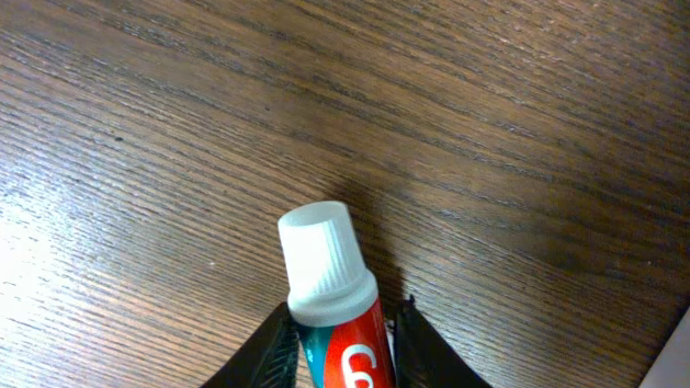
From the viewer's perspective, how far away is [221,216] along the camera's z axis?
0.095 m

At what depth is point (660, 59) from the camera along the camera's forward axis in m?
0.089

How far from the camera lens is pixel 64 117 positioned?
3.49 inches

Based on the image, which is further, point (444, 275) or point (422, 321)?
point (444, 275)

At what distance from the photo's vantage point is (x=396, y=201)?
0.312ft

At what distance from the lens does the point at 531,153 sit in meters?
0.093

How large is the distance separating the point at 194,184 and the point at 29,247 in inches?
1.92

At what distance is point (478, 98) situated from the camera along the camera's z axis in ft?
0.295

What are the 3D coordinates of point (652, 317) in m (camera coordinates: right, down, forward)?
(0.092, 0.037, 0.105)

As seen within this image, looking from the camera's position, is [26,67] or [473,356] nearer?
[26,67]

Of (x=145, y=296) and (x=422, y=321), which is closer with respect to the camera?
(x=422, y=321)

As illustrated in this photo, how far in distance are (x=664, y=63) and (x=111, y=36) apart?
0.138 metres

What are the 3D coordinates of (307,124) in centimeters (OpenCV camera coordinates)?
(-0.9, -1.8, 9.0)

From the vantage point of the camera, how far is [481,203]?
96 millimetres

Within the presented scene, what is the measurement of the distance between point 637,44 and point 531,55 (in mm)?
27

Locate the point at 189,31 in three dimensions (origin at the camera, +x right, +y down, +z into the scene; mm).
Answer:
(-37, -39, 85)

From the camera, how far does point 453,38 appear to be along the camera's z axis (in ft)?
0.285

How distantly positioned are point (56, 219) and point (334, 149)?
76 mm

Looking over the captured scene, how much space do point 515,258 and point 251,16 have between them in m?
0.094

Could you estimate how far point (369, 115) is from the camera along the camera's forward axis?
90 mm
